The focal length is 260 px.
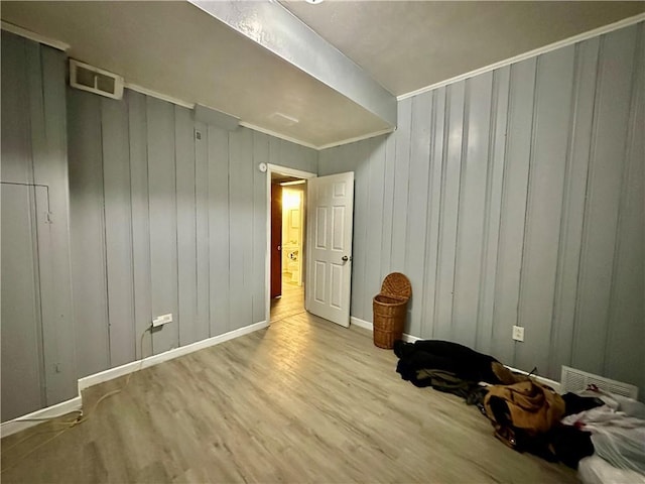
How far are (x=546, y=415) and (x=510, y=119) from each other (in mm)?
2179

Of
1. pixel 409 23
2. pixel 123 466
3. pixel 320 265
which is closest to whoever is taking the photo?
pixel 123 466

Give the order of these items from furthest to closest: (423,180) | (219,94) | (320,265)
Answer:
(320,265) → (423,180) → (219,94)

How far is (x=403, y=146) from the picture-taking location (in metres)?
2.90

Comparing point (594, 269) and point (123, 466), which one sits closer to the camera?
point (123, 466)

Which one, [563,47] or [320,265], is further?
[320,265]

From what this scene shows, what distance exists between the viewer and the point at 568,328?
6.58 ft

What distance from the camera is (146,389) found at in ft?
6.72

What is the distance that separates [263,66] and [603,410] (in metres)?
3.02

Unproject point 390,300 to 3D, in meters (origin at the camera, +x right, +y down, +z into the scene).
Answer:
(0.78, 0.68, 3.01)

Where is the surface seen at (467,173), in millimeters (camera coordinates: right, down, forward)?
(1359, -639, 2461)

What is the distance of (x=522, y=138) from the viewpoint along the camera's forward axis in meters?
2.16

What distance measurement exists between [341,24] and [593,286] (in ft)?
8.51

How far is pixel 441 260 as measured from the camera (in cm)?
266

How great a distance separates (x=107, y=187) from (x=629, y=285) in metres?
3.89

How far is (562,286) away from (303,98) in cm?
259

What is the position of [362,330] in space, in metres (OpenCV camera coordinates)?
(0.50, 1.11, 3.30)

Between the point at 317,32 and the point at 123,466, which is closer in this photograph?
the point at 123,466

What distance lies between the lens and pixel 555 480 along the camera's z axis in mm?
1376

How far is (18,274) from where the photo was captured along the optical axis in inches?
62.8

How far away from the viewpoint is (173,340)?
2.54 metres

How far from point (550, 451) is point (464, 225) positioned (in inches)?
66.4

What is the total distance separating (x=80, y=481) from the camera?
4.33 feet
